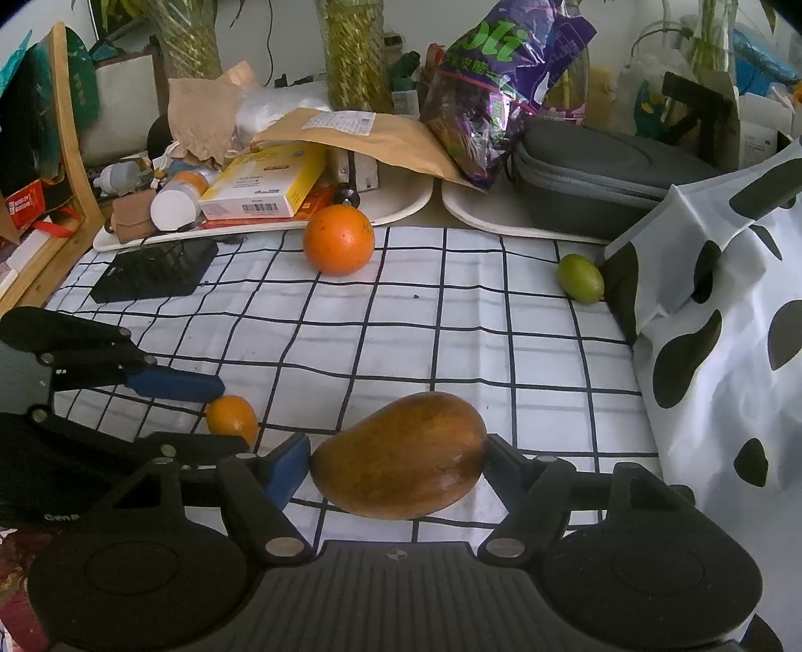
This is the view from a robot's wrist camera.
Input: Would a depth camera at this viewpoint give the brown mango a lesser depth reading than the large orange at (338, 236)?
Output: Yes
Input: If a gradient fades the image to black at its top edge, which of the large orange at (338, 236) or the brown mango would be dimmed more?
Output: The large orange
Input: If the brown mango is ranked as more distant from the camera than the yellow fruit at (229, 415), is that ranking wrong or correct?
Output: Wrong
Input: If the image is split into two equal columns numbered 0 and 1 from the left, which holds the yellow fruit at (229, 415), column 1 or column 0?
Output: Column 0
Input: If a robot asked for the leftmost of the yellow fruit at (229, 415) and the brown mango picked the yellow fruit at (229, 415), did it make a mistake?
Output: No
